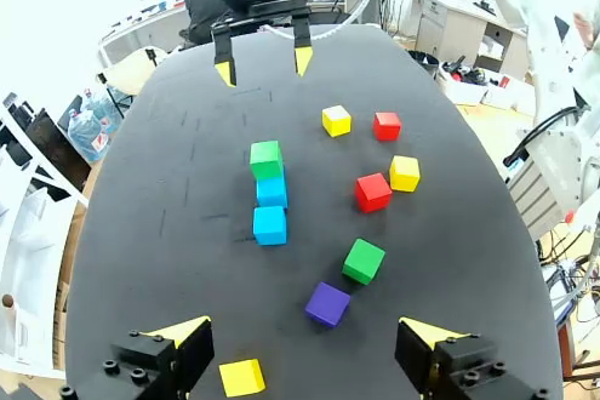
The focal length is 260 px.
(1) Ignore everything else; how wide is the purple cube at [329, 302] in cm?
Solution: About 3.1 cm.
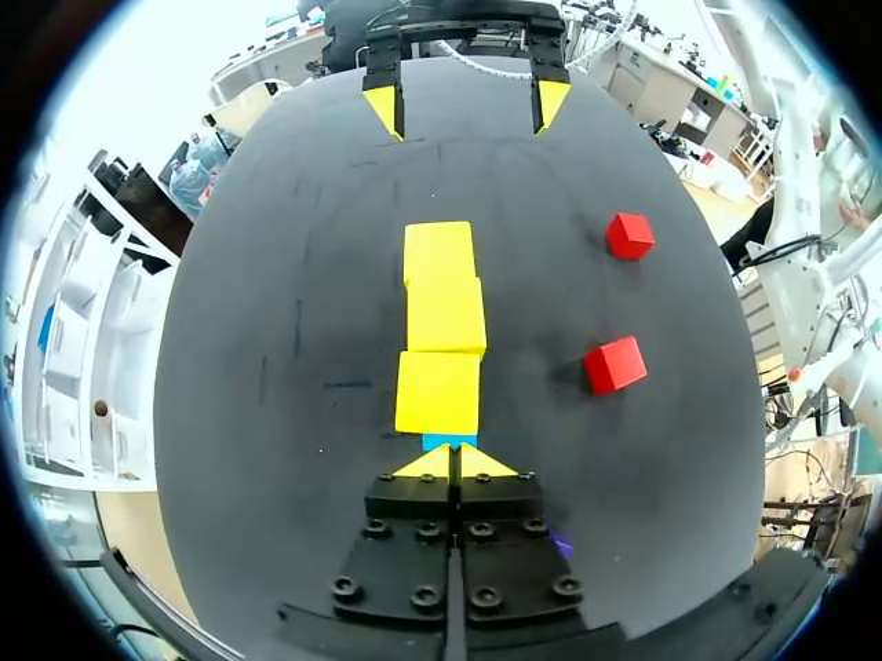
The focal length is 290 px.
(2) Ignore everything else; how wide is the yellow cube at [436, 402] in cm?
Solution: About 3.0 cm.
